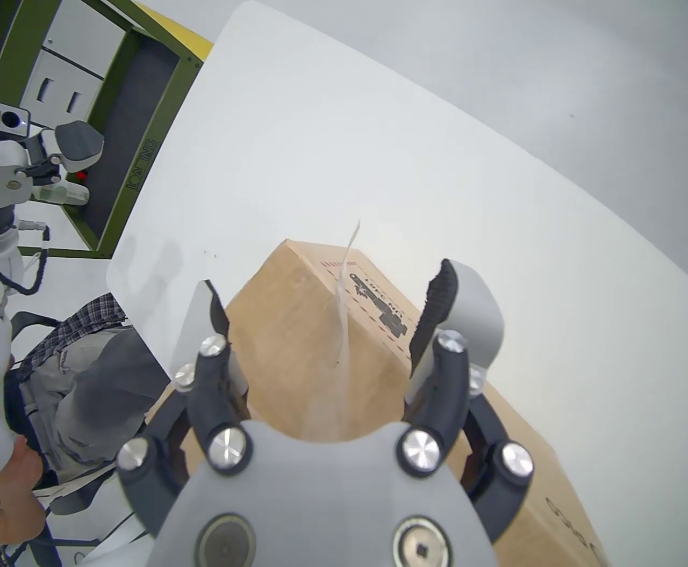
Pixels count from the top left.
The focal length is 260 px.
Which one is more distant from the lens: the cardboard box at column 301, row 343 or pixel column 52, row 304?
Pixel column 52, row 304.

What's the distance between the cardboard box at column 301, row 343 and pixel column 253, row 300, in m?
Roughly 0.043 m in a straight line.

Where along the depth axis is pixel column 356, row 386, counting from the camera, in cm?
Somewhere near 14.7 cm.

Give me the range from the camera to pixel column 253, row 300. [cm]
About 16.9 cm.

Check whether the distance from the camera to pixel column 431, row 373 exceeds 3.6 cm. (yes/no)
Yes.

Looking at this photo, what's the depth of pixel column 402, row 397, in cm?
Approximately 13.8 cm.

